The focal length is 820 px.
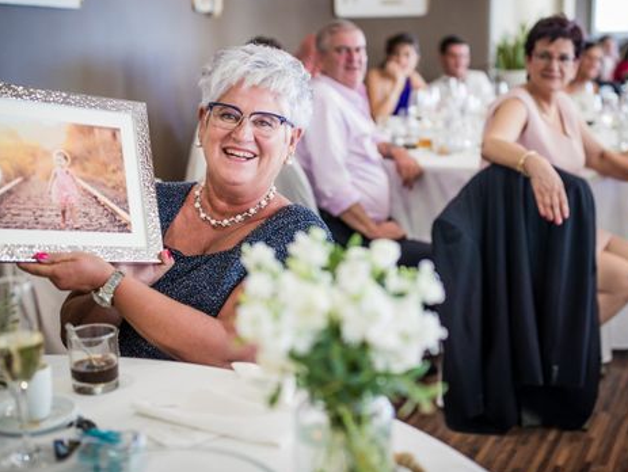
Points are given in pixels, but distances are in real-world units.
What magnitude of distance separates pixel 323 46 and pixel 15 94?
2.62 metres

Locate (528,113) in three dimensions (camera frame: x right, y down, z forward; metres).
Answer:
(0.86, -0.49, 3.27)

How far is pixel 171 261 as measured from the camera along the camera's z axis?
1.80 metres

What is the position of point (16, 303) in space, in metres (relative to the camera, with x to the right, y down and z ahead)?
(-0.40, 0.09, 1.14)

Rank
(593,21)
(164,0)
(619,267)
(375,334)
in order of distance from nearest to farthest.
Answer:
(375,334) < (619,267) < (164,0) < (593,21)

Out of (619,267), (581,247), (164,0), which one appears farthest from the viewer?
(164,0)

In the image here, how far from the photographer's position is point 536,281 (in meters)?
2.73

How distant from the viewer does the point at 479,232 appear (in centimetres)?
269

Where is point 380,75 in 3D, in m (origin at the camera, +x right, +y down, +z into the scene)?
(0.55, -1.32, 6.72)

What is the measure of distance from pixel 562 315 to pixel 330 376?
6.59 ft

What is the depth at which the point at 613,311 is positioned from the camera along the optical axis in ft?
11.0

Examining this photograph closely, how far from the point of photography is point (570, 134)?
11.4 feet

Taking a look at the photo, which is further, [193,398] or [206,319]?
[206,319]

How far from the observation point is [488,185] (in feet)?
8.79

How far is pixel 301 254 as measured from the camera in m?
0.89

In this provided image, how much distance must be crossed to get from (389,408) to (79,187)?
0.91 m

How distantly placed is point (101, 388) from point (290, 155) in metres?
0.79

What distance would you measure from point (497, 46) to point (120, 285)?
7391mm

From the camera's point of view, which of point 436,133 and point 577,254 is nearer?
point 577,254

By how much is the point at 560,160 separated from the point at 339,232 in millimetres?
1066

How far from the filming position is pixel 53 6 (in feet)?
11.3

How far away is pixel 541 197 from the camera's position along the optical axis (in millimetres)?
2611

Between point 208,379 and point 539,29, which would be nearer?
point 208,379
